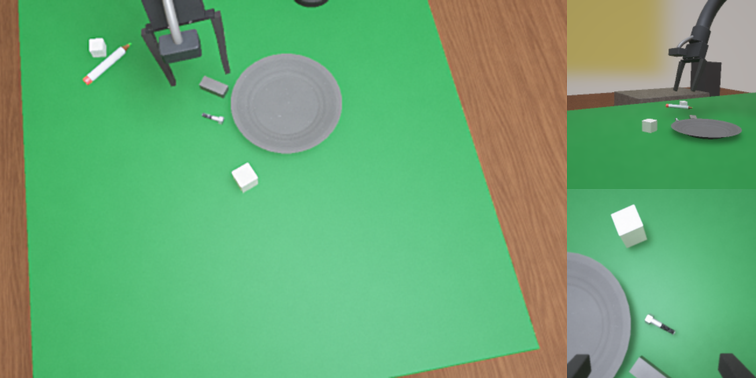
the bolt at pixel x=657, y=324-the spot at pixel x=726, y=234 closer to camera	The bolt at pixel x=657, y=324
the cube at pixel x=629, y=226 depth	8.6 inches
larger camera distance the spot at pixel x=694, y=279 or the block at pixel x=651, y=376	The spot at pixel x=694, y=279
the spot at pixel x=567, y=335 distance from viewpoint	8.3 inches
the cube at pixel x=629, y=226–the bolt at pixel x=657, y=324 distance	5.0 inches
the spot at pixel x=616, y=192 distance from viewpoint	10.8 inches
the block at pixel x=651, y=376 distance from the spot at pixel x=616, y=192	10.6 inches
